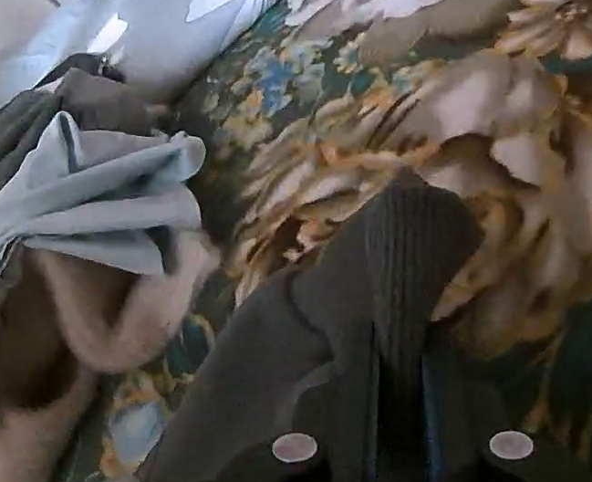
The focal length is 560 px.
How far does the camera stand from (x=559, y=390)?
0.16 metres

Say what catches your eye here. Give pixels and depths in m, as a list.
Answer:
- garment [421, 243]: 0.124 m

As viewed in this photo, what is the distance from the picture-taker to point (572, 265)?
0.574 ft

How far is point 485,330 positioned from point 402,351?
0.09m

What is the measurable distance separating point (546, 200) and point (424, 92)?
10.7 cm

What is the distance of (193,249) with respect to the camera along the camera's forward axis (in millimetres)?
312

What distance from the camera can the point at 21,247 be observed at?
27.9 cm

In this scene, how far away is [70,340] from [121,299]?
0.04 metres

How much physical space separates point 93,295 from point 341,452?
246mm

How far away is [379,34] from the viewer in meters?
0.33

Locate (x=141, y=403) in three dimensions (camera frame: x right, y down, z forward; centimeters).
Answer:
(-8.9, 9.2, 30.2)

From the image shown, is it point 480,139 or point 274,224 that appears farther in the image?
point 274,224

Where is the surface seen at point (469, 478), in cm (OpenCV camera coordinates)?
(2.4, 3.6, 7.6)

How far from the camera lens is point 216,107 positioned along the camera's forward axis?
41.9 centimetres

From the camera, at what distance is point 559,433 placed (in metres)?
0.15

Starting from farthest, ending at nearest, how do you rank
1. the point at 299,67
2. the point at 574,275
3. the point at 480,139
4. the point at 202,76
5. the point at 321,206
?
the point at 202,76 > the point at 299,67 > the point at 321,206 > the point at 480,139 > the point at 574,275

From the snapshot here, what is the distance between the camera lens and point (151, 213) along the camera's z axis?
302 millimetres

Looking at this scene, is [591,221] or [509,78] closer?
[591,221]
